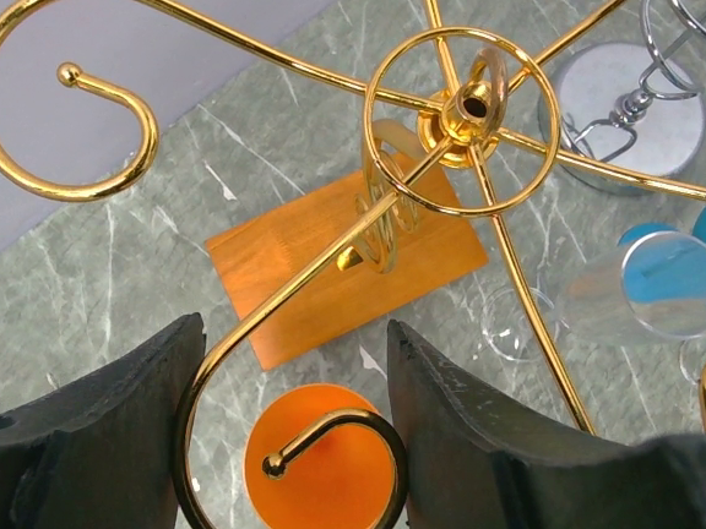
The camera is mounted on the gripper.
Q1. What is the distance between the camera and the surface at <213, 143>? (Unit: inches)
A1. 19 inches

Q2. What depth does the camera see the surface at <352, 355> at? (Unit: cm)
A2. 45 centimeters

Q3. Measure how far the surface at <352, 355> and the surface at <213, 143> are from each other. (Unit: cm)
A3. 23 centimeters

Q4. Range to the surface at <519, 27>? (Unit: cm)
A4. 53 centimeters

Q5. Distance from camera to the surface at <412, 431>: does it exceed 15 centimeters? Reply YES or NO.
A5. NO

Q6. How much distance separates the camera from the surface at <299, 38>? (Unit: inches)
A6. 20 inches

